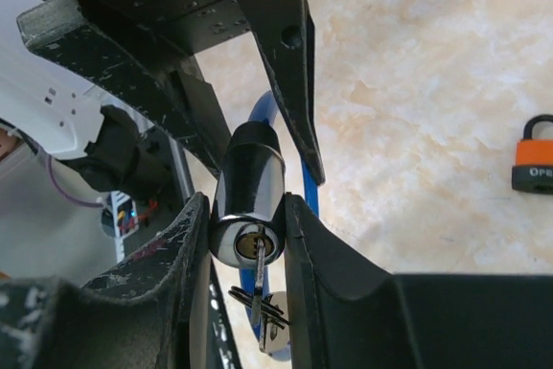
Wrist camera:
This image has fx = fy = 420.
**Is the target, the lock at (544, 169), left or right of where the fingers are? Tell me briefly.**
I'd say right.

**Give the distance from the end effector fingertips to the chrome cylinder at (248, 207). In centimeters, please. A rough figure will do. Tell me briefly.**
The gap is 2 centimetres.

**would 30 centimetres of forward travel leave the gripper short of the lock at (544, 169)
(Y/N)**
N.

